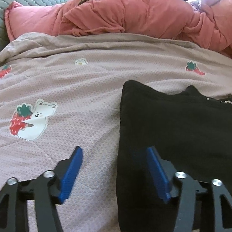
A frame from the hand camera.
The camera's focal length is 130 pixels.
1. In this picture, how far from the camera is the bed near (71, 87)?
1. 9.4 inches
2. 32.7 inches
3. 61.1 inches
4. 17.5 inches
1. 9.4 inches
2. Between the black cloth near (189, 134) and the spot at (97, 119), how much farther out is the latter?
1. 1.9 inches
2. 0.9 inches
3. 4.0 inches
1. 1.9 inches
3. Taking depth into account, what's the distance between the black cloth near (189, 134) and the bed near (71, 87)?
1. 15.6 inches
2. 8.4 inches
2. 8.4 inches
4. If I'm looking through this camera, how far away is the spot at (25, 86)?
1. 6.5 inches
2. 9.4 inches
2. 9.4 inches
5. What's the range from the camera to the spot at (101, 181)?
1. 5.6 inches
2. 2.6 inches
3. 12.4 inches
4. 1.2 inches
1. 5.6 inches
